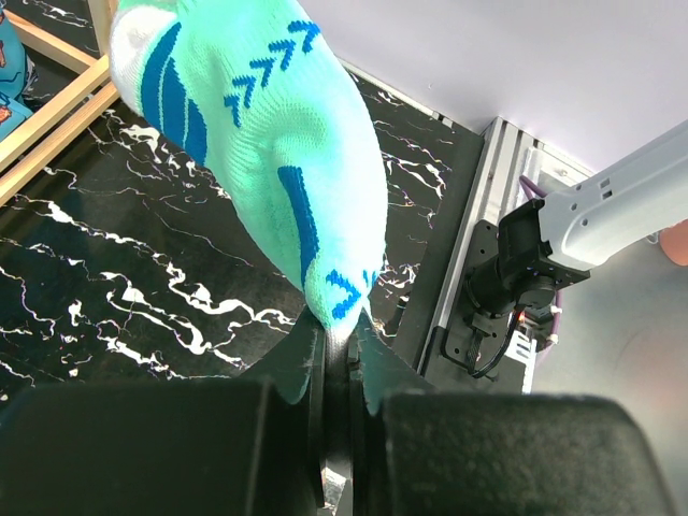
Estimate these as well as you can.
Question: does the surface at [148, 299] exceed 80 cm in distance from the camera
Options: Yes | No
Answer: No

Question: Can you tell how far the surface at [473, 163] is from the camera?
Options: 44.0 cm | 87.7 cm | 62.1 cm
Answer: 62.1 cm

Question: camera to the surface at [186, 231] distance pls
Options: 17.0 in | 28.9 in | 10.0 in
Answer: 17.0 in

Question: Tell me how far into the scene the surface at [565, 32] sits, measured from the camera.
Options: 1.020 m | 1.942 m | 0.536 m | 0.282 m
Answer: 0.536 m

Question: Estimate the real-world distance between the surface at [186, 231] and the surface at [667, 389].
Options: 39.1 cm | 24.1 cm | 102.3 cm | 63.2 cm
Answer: 63.2 cm

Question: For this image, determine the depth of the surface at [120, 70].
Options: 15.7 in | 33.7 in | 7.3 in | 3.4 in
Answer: 7.3 in

